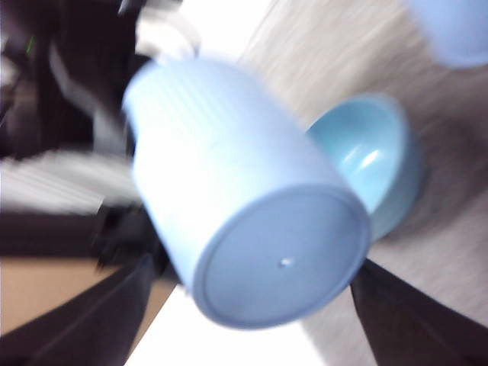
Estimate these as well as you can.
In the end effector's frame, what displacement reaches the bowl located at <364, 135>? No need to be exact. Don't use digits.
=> ninety-six millimetres to the right, four millimetres up and one hundred seventy-nine millimetres forward
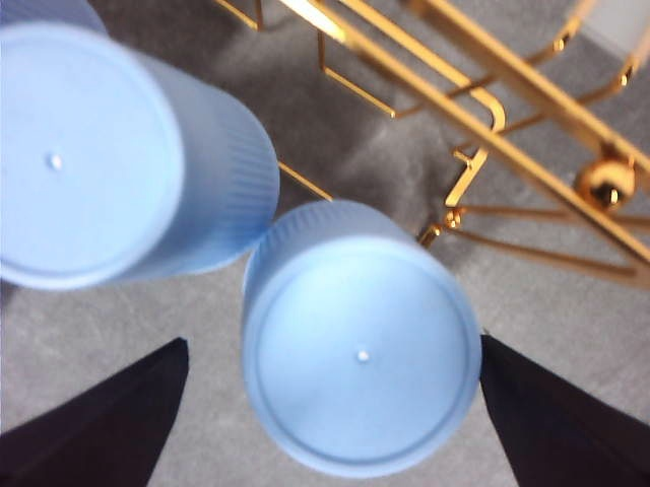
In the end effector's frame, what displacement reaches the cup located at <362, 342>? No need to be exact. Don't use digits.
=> six millimetres to the right, thirteen millimetres up and fifteen millimetres back
